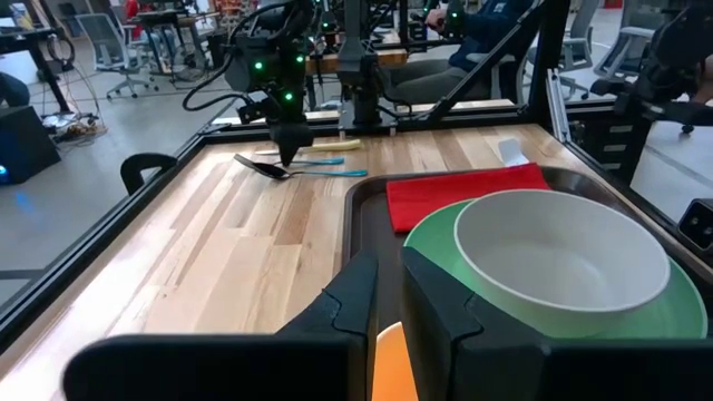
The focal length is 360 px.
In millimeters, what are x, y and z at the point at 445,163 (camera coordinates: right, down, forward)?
(154, -72, 646)

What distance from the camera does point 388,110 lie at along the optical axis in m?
0.80

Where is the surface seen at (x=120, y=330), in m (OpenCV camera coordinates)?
(-0.249, 0.132, 0.373)

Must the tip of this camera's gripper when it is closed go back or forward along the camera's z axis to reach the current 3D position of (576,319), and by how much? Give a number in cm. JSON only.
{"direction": "forward", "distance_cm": 16.3}

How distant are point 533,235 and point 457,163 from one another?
0.26 meters

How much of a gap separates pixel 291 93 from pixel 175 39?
552.6 cm

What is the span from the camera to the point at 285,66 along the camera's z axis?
1.807 feet

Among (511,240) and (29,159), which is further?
(29,159)

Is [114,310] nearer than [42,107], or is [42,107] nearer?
[114,310]

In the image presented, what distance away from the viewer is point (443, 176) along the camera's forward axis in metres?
0.57

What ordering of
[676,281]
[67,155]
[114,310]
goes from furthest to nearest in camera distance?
1. [67,155]
2. [114,310]
3. [676,281]

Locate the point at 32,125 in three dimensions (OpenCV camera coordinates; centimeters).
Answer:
(-270.4, -65.0, 296.0)

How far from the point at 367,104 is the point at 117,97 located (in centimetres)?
546.9

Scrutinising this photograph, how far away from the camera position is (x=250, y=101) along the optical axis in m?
0.58

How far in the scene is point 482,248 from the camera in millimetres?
391

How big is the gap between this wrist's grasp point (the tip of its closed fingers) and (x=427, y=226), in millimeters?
327

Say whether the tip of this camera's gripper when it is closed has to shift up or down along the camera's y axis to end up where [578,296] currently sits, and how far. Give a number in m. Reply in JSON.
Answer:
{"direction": "down", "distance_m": 0.072}

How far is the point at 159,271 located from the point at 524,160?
0.57m

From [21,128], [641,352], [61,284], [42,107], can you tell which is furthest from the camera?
[42,107]

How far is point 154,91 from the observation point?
4.84 m

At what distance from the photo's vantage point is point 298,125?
0.59 metres

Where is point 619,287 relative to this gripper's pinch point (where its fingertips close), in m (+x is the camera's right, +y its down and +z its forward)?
(0.229, 0.058, 0.218)

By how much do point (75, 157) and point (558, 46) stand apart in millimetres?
3824

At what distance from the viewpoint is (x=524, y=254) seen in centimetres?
40.0

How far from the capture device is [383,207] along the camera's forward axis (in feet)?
1.75

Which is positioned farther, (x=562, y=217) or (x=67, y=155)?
(x=67, y=155)

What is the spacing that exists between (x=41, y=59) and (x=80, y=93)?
45.85 inches
